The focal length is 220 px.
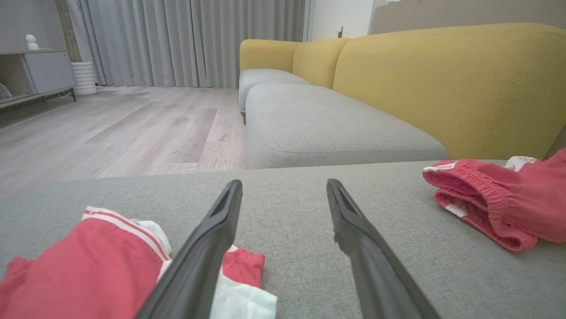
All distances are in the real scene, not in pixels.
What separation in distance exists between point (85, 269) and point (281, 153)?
42.4 centimetres

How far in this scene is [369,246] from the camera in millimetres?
69

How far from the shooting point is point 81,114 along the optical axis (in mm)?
1767

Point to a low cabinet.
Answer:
(39, 71)

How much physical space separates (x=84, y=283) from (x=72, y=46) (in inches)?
128.93

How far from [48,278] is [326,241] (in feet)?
0.643

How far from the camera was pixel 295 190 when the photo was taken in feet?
0.932

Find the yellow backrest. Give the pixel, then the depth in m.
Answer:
[442, 84], 0.679 m

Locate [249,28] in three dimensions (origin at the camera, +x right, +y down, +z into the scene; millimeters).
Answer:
(-475, -1995, 3019)

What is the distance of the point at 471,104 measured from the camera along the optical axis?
59.3 centimetres

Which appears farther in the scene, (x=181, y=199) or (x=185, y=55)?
(x=185, y=55)

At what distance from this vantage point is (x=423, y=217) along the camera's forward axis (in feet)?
0.780

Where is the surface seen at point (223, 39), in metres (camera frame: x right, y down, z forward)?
(-0.837, -1.837, 3.019)

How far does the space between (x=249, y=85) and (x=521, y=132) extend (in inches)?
56.66

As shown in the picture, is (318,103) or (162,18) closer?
(318,103)

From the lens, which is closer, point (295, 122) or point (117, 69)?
point (295, 122)

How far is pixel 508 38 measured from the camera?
20.19 inches

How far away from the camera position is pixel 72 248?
13.8cm

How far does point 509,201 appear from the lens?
189 millimetres
